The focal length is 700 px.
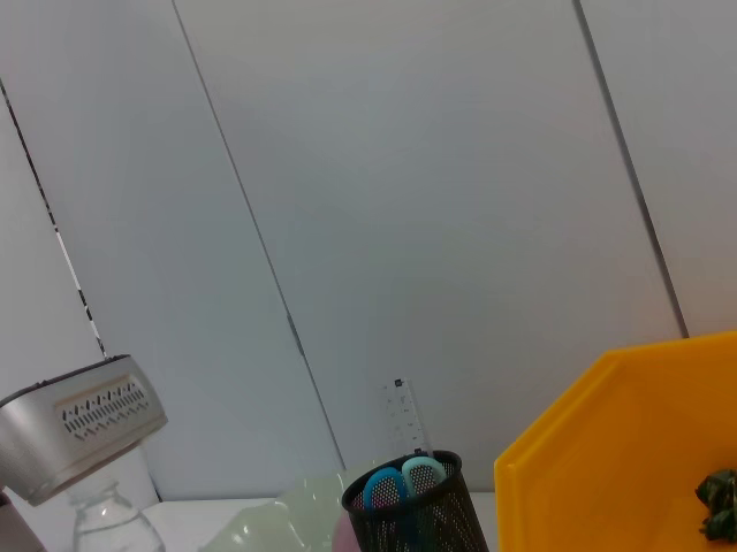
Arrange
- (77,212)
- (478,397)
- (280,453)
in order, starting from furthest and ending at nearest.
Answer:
1. (77,212)
2. (280,453)
3. (478,397)

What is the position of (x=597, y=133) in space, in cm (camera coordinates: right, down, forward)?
(15.9, -10.4, 50.7)

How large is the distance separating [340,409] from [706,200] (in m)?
0.43

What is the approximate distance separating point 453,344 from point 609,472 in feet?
0.68

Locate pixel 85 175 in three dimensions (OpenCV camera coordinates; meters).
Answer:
(-0.383, -0.135, 0.928)

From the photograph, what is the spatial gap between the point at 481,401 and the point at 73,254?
662mm

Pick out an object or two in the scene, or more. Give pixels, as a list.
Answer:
- black mesh pen holder (405, 521)
- clear ruler (403, 420)

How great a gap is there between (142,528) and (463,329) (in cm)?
30.5

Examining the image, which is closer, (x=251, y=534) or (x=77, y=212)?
(x=251, y=534)

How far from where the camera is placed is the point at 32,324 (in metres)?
0.97

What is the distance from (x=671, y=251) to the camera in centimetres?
50.0

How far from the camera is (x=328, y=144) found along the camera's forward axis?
66.0cm

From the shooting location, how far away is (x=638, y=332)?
20.84 inches

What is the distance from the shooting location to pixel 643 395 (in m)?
0.51

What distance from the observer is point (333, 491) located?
684mm

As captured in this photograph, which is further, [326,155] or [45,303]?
[45,303]

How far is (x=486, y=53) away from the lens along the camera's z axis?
1.773 ft

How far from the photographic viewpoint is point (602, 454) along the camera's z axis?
456 millimetres
